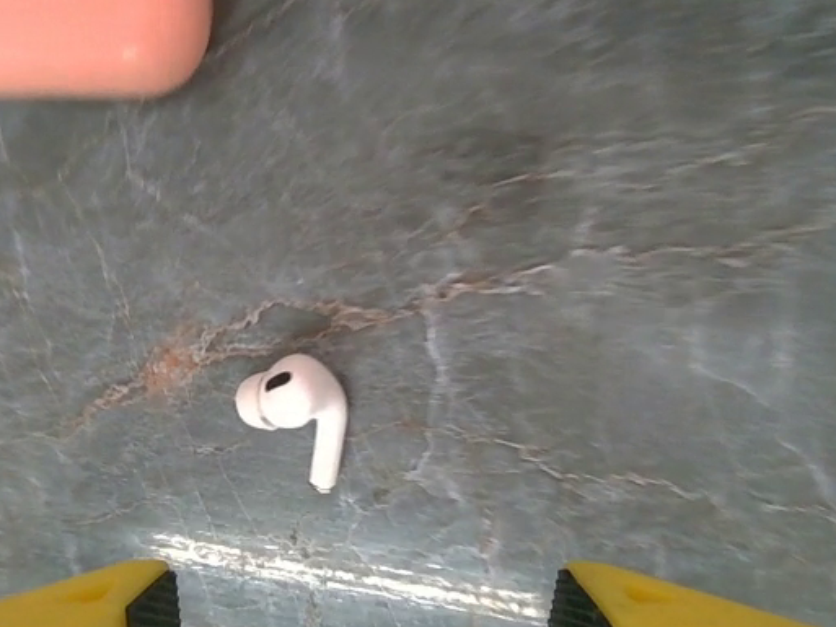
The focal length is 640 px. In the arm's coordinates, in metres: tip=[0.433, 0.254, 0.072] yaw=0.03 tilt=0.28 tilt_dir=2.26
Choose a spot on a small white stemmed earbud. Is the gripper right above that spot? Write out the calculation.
Small white stemmed earbud: pixel (292, 394)
Where the gripper would land: (405, 450)
Error right in the picture ≈ -0.022 m
Error up in the picture ≈ 0.017 m
Picture right, in the arm's axes = (cos(yaw), sin(yaw)) = (cos(0.03), sin(0.03)) = (1.000, 0.030)
Picture up, in the arm's axes = (-sin(yaw), cos(yaw)) = (-0.030, 1.000)
Move = error right × picture right + error up × picture up = -0.022 × (1.000, 0.030) + 0.017 × (-0.030, 1.000) = (-0.023, 0.016) m
Target = tip + move = (0.433, 0.254) + (-0.023, 0.016) = (0.410, 0.270) m
Length of the move = √((-0.023)² + 0.016²) = 0.028 m
Lined up (within 0.02 m)? 0.028 ≥ 0.02, so no
